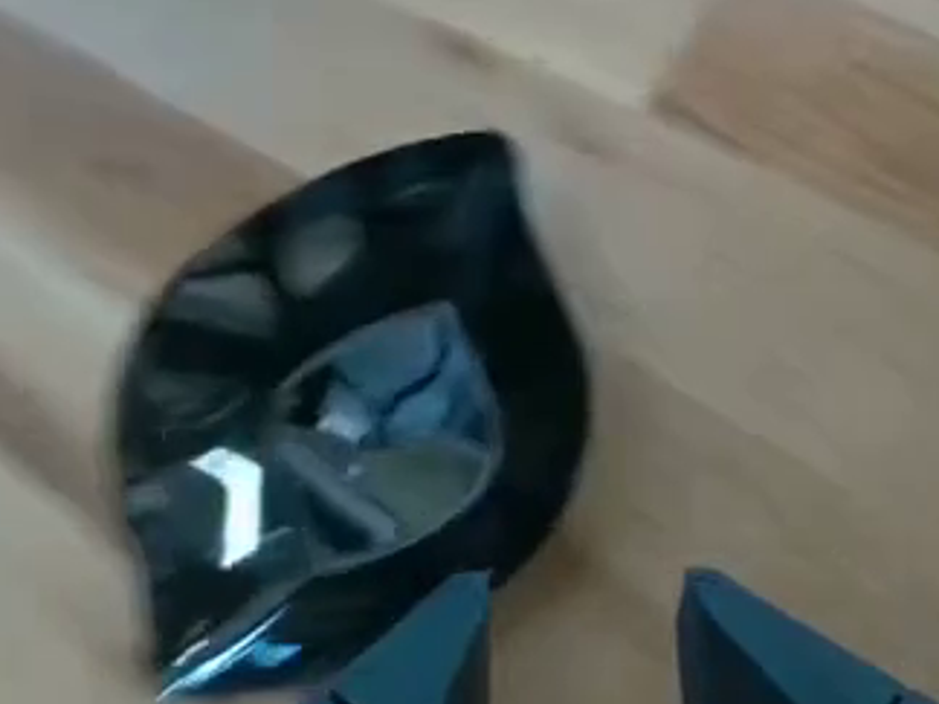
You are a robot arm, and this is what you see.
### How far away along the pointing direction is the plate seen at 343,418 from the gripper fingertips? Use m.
0.063 meters

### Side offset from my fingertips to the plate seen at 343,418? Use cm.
3.9 centimeters left

